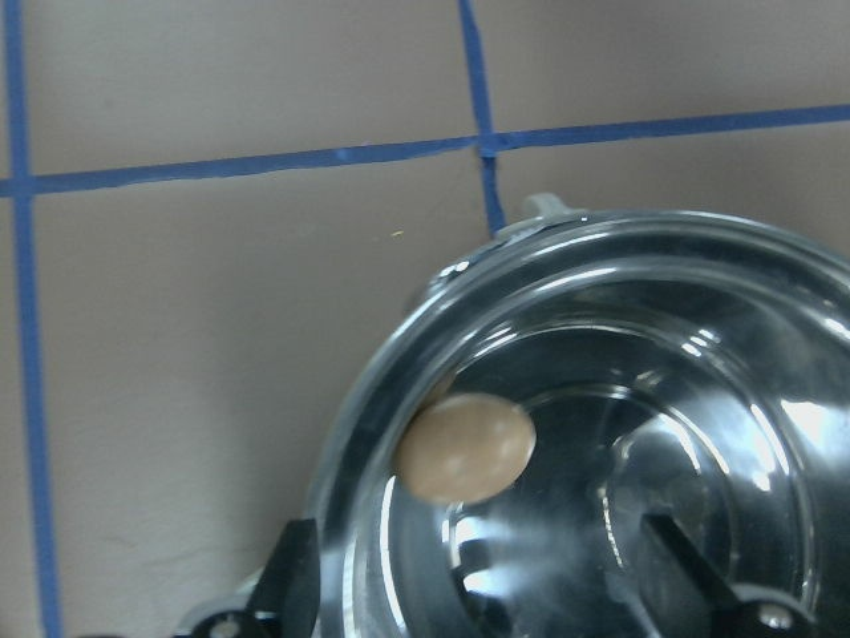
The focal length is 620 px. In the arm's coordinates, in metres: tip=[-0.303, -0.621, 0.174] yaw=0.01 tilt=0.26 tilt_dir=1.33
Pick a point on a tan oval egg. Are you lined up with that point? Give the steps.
Tan oval egg: at (468, 445)
Spot straight below the gripper: (451, 502)
Error right in the picture ≈ 0.005 m
Error up in the picture ≈ 0.021 m
Picture right, in the arm's axes = (cos(yaw), sin(yaw)) = (cos(0.01), sin(0.01)) = (1.000, 0.010)
Picture up, in the arm's axes = (-sin(yaw), cos(yaw)) = (-0.010, 1.000)
Move = error right * picture right + error up * picture up = 0.005 * (1.000, 0.010) + 0.021 * (-0.010, 1.000) = (0.005, 0.021) m
New position = tip + move = (-0.303, -0.621) + (0.005, 0.021) = (-0.298, -0.600) m
Distance to move = sqrt(0.005^2 + 0.021^2) = 0.022 m
Lined up (within 0.02 m)? 0.022 >= 0.02, so no
